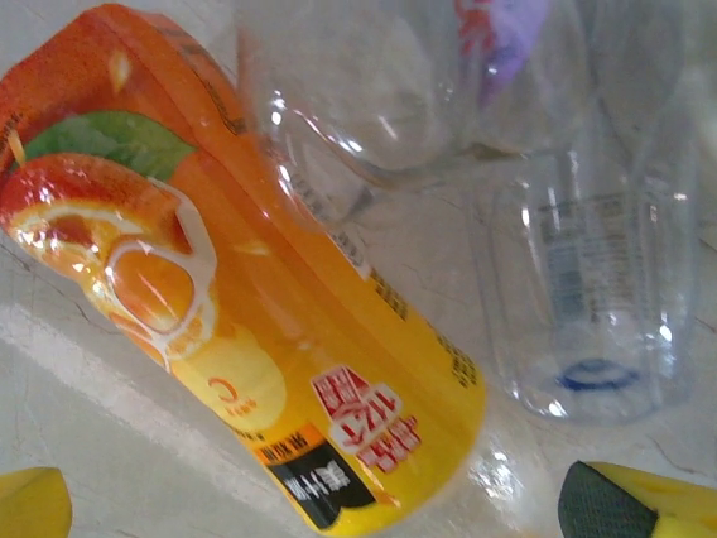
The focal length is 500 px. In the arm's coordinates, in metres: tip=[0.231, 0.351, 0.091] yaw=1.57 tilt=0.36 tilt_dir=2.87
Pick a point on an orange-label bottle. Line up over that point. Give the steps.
Orange-label bottle: pixel (115, 161)
Where the gripper would land: (306, 453)
Gap right in the picture ≈ -0.036 m
Gap up in the picture ≈ 0.062 m
Picture right, in the arm's axes = (cos(yaw), sin(yaw)) = (cos(1.57), sin(1.57)) = (0.001, 1.000)
Picture up, in the arm's axes = (-sin(yaw), cos(yaw)) = (-1.000, 0.001)
Move = gap right × picture right + gap up × picture up = -0.036 × (0.001, 1.000) + 0.062 × (-1.000, 0.001) = (-0.062, -0.036) m
New position = tip + move = (0.231, 0.351) + (-0.062, -0.036) = (0.169, 0.315) m
Length of the move = √((-0.062)² + (-0.036)²) = 0.072 m
Lined up already (within 0.02 m)? 0.072 ≥ 0.02, so no
